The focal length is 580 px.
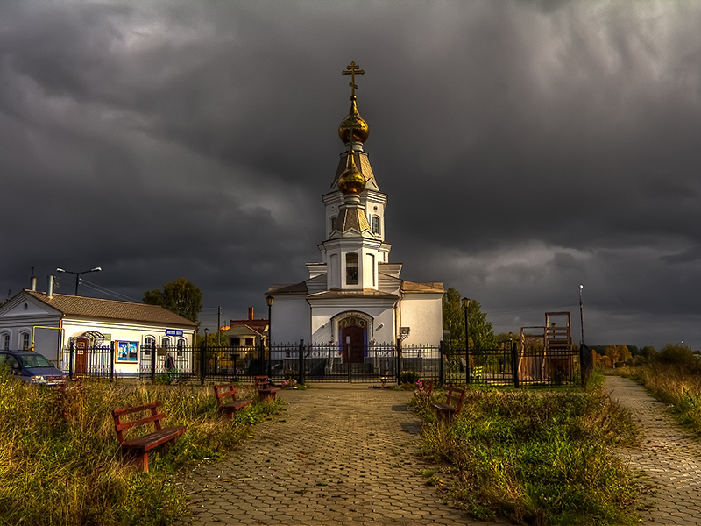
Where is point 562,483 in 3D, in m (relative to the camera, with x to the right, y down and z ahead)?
(2.41, 2.52, 6.62)

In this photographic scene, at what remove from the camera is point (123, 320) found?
111 ft

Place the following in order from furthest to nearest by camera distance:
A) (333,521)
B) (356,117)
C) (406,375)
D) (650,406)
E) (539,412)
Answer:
(356,117), (406,375), (650,406), (539,412), (333,521)

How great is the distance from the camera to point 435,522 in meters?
5.90

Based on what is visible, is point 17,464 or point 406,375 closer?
point 17,464

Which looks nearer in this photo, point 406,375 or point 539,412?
point 539,412

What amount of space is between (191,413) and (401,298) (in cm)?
2643

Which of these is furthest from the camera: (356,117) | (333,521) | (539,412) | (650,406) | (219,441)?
(356,117)

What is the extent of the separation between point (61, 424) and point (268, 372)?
48.7ft

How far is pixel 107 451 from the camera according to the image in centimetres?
746

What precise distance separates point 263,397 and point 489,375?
1725 cm

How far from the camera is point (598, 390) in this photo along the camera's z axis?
53.5 ft

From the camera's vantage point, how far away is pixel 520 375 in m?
26.2

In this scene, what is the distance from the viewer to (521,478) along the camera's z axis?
692 cm

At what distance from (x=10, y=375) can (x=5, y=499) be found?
346 inches

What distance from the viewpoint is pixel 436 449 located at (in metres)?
8.74

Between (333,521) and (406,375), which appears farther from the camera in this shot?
(406,375)

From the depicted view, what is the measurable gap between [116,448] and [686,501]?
707cm

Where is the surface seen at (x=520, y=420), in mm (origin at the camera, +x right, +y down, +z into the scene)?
(3125, 2901, 10692)

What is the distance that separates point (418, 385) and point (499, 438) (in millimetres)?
7644

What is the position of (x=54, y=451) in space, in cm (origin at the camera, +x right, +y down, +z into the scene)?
(-397, 252, 770)

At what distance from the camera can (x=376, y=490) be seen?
696cm

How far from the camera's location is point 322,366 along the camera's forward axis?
107 feet
